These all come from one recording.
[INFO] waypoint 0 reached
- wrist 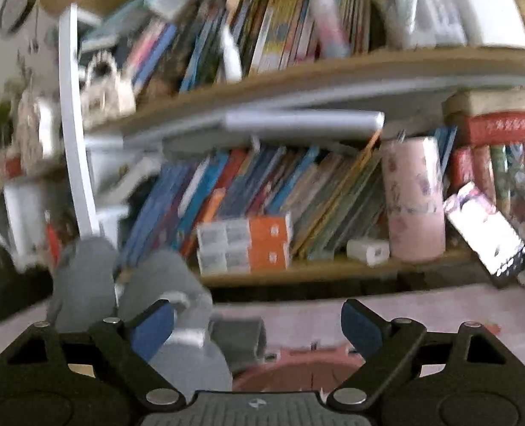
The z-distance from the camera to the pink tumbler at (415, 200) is 38.6 cm.
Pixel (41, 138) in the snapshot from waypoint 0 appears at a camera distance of 52.4 cm.
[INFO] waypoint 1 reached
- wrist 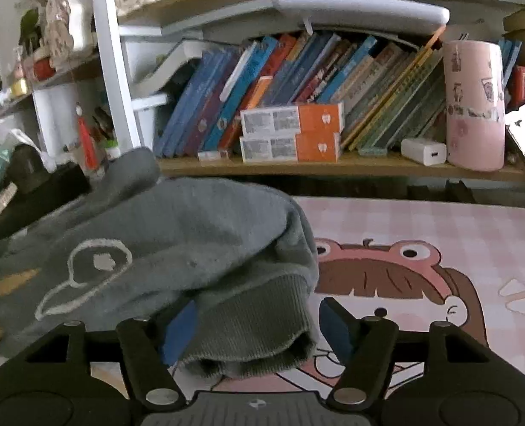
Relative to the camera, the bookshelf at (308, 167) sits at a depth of 44.3 cm.
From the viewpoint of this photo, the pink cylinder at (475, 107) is 30.7 cm away.
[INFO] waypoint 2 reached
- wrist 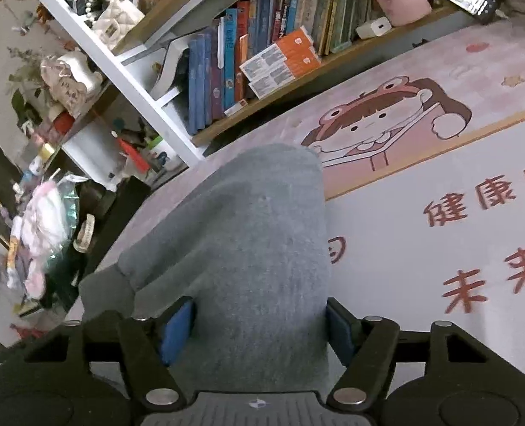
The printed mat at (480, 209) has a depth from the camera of 16.3 cm.
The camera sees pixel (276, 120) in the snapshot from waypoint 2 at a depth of 58.3 cm.
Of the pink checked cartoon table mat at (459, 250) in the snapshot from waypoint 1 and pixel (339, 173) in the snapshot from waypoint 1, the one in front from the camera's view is the pink checked cartoon table mat at (459, 250) in the snapshot from waypoint 1.
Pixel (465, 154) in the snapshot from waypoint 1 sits 34.0 cm from the camera.
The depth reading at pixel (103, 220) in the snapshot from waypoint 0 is 55.5 cm.
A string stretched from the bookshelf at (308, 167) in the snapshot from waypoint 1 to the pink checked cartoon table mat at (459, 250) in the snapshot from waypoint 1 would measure 24.2 cm.
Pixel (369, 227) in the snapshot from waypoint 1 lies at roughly 32.9 cm from the camera.
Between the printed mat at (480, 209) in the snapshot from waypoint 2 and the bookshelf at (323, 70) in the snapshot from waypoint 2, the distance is 46.2 cm.
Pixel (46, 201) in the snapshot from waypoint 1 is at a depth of 56.8 cm.
